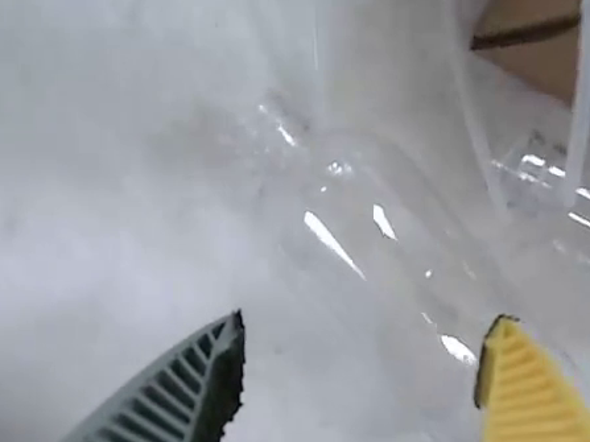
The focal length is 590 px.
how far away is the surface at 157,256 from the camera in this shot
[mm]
Estimated at 164 mm.
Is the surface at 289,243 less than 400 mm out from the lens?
yep
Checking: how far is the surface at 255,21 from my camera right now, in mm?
I'd estimate 159 mm.
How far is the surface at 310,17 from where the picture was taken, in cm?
Its depth is about 16.0 cm.
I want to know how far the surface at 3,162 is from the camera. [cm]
Close to 15.6 cm.
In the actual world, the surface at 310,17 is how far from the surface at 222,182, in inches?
2.0 in or so.
